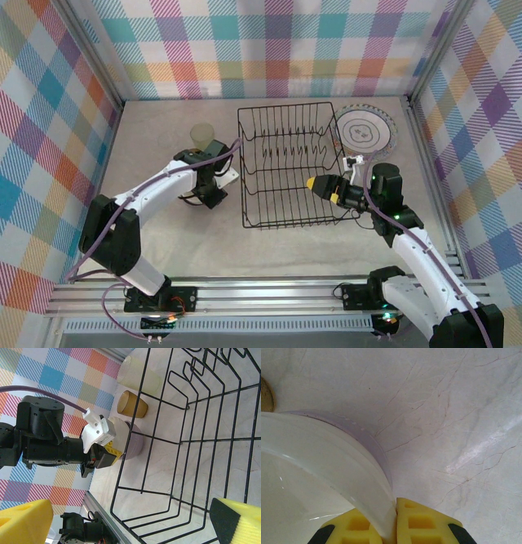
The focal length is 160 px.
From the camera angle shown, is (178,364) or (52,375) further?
(52,375)

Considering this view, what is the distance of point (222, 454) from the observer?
263 mm

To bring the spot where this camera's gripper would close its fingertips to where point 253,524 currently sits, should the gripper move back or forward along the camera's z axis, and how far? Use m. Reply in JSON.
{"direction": "back", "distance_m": 0.030}

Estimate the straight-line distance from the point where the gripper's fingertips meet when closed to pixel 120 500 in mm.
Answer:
431

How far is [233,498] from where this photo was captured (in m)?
0.231

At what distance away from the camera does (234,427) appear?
0.779ft

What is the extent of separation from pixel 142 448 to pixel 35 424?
288 millimetres

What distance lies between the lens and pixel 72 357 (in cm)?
75.6

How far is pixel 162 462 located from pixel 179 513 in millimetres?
119

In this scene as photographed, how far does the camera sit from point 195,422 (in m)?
0.327

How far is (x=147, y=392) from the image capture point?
481 millimetres

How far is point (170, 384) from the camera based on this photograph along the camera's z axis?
324mm

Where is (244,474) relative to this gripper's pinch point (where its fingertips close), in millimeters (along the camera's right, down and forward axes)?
(165, 4, 135)

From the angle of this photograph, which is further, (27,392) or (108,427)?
(27,392)

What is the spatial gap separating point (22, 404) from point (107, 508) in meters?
0.432

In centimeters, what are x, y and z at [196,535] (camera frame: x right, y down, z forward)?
(11.3, 14.7, 26.4)

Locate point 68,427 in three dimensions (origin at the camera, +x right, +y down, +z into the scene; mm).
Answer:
(-289, -90, 767)

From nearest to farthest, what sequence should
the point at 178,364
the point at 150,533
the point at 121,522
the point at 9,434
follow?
1. the point at 150,533
2. the point at 121,522
3. the point at 9,434
4. the point at 178,364

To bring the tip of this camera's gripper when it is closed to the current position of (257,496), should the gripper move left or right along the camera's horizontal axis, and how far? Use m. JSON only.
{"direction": "right", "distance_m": 0.167}

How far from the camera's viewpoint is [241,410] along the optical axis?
25.3 cm

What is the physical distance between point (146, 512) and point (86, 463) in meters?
0.188

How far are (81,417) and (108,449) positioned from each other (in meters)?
0.489

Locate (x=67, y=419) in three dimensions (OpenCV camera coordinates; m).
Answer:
(-0.290, -0.129, 0.763)

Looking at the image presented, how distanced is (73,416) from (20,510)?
2.470 ft

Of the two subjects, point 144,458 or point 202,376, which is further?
point 144,458

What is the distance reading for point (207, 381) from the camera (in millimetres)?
327

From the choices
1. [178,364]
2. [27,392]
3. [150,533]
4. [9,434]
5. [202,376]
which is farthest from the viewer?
[27,392]
